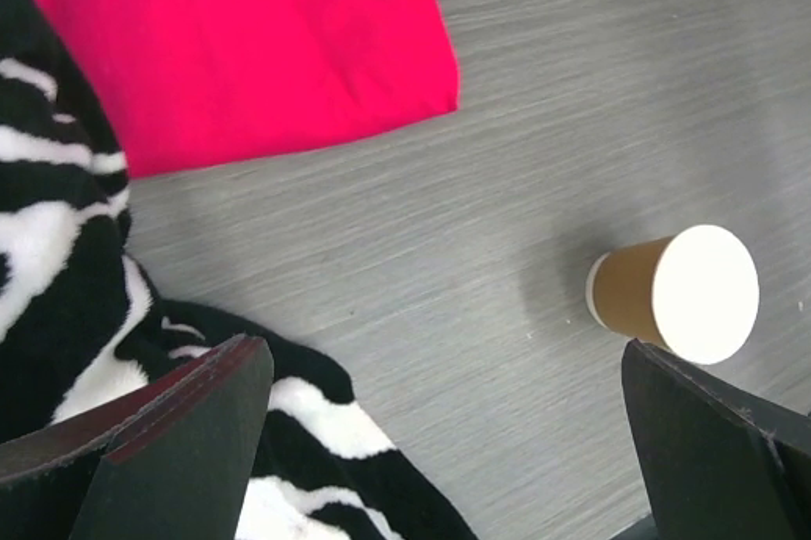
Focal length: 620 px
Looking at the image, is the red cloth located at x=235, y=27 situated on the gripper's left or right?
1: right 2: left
2
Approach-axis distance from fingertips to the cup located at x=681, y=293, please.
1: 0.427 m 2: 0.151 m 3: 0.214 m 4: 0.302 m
2
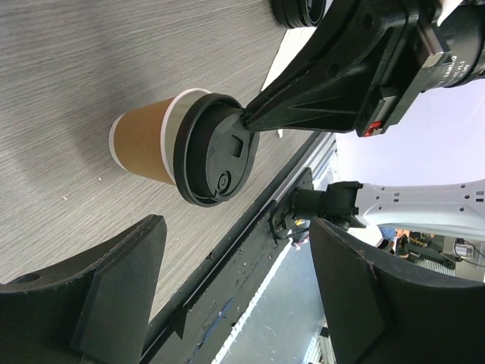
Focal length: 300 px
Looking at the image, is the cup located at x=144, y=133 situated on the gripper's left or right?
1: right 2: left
2
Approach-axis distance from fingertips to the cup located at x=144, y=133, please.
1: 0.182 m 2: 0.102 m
2
